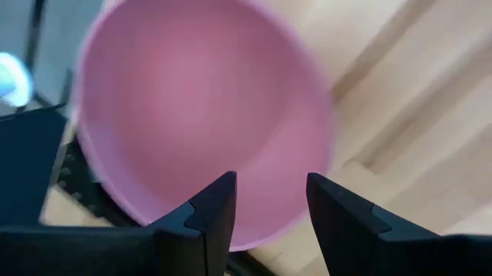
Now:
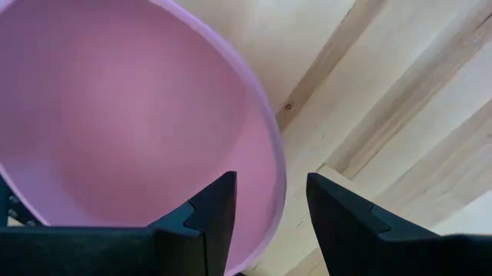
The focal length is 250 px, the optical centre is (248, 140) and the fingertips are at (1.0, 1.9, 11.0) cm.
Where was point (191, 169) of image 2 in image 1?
[229, 156]
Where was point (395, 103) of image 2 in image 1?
[414, 114]
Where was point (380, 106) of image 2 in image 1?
[403, 114]
